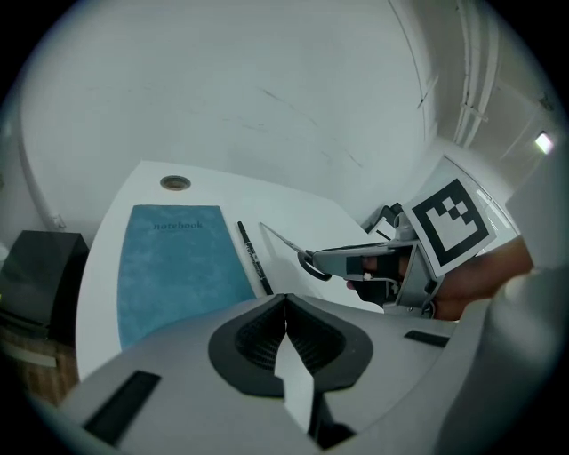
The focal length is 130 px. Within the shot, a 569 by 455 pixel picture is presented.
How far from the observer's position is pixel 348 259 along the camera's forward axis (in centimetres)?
13.6

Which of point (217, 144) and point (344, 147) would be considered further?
point (344, 147)

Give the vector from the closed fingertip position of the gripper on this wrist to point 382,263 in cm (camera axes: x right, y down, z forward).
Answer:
(8.8, -1.9, 0.1)

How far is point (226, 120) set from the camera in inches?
16.48

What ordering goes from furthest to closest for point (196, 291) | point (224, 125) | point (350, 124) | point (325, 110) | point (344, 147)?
point (344, 147), point (350, 124), point (325, 110), point (224, 125), point (196, 291)

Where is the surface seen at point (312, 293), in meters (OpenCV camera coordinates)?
(0.047, 0.108, 0.206)

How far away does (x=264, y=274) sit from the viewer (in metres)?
0.186

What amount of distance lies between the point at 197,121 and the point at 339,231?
2.200ft

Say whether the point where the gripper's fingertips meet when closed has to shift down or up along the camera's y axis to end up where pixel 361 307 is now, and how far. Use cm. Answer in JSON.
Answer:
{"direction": "down", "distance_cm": 10.9}

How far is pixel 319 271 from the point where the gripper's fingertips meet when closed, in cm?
8.1

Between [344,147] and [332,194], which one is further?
[332,194]

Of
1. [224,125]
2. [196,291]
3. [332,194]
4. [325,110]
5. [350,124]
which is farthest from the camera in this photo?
[332,194]

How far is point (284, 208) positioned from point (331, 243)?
168 millimetres

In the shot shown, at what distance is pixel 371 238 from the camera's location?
0.620 metres

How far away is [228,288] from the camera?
14.3cm

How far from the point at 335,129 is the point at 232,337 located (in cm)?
92.5

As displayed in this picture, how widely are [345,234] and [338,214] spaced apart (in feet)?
0.568

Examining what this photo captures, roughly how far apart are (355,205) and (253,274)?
1494 mm

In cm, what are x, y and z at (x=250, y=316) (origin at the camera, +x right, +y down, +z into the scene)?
(-1.9, 5.0, 6.7)

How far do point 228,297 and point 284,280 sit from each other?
0.091 metres

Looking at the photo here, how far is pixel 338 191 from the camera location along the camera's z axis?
1.068 m

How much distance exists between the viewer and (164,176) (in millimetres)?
238

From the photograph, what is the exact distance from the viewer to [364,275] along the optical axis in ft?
0.407

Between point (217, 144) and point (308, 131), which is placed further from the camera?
point (308, 131)

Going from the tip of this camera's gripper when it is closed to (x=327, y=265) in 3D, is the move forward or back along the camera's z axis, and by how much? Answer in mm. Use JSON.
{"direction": "forward", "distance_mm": 50}

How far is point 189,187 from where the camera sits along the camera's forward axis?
0.835 ft

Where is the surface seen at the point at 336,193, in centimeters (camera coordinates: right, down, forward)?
(44.2, -29.7, 107.4)
